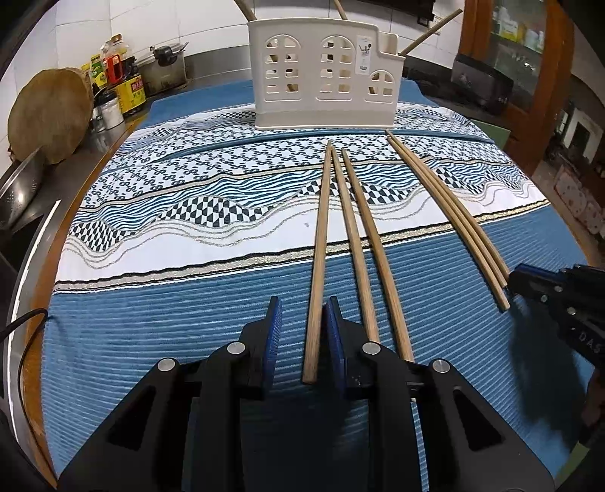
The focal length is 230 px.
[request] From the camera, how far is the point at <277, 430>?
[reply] The depth is 8.8cm.
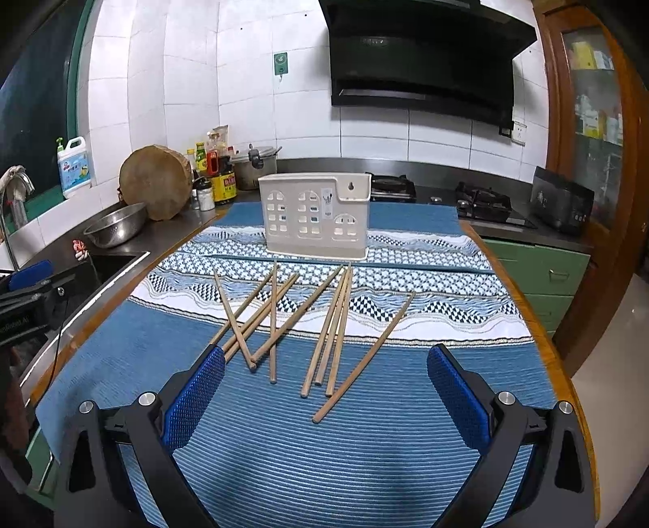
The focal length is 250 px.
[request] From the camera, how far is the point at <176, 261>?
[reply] The depth is 47.3cm.
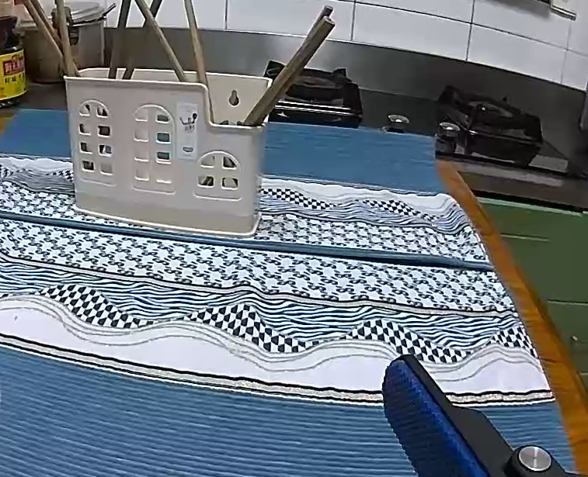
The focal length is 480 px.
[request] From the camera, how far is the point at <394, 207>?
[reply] The depth is 55.5cm.
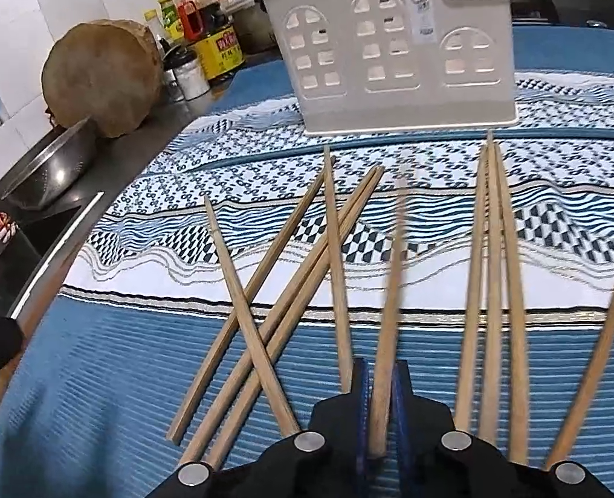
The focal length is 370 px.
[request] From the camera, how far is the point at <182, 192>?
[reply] The depth is 34.8cm.
